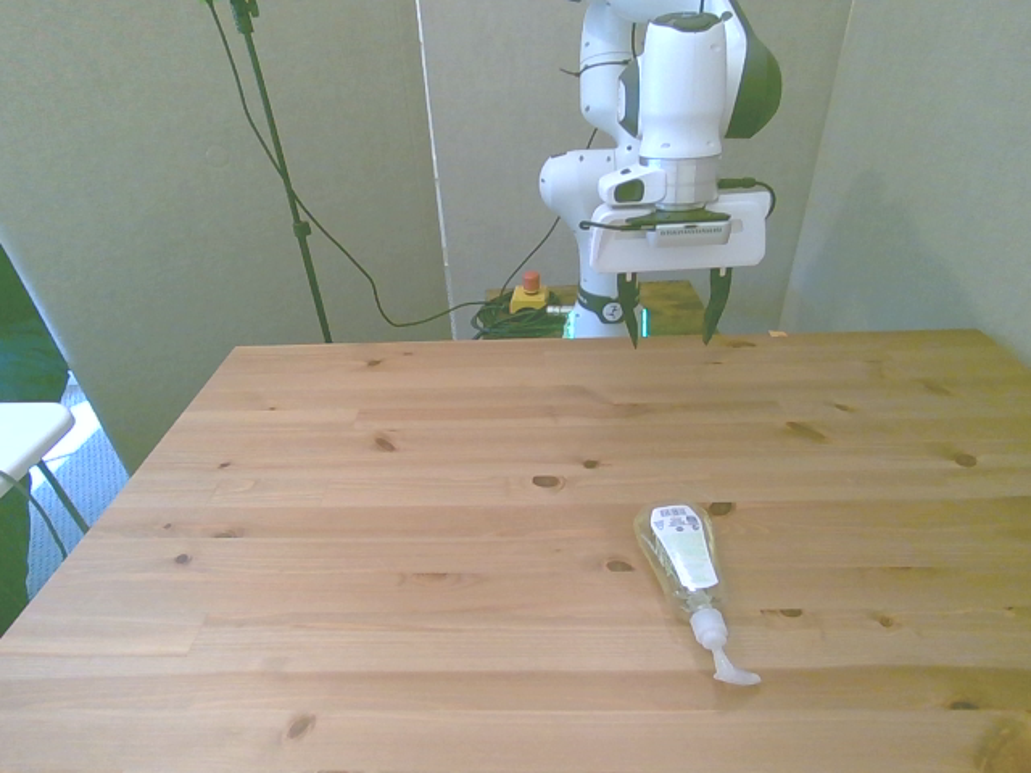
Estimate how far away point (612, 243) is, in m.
0.708
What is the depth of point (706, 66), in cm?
60.4
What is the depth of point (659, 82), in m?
0.621
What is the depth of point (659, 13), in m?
0.810
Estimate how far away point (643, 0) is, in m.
0.801
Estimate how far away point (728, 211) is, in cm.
68.9
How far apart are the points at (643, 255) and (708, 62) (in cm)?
19.9
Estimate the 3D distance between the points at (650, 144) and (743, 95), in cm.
13.1
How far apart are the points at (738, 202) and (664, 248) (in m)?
0.091
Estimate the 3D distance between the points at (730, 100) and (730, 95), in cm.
0.5
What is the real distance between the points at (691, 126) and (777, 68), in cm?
16.0
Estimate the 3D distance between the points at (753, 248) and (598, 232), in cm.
17.5
